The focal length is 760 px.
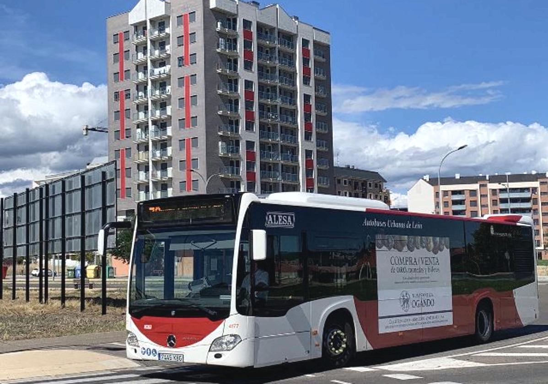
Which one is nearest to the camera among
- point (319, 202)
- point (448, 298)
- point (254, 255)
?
point (254, 255)

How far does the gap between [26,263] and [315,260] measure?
84.3 ft

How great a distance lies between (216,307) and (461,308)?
6919mm

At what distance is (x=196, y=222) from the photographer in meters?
11.7

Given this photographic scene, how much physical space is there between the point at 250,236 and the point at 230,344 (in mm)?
1608

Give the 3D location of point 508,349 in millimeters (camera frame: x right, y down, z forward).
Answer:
(4846, 3251, 15609)

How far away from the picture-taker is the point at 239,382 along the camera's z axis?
11609 millimetres

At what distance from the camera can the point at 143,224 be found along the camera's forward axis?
1231 centimetres

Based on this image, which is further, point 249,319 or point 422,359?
point 422,359

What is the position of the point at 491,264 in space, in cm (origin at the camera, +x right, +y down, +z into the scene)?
(494, 163, 1716)

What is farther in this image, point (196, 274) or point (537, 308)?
point (537, 308)

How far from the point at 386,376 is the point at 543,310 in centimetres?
1733

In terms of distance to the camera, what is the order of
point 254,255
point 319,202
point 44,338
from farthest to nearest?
point 44,338 → point 319,202 → point 254,255

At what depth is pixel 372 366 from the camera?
13312 mm

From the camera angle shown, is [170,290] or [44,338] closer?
[170,290]

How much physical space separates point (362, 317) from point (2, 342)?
9.38 meters

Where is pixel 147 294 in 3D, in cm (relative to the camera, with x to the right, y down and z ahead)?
(-196, 159, 1175)

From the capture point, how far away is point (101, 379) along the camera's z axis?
1238 centimetres

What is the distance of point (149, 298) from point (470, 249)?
7892mm

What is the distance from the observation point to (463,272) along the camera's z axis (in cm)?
1614

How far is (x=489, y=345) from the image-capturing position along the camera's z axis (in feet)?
54.1

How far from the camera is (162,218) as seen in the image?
12102mm
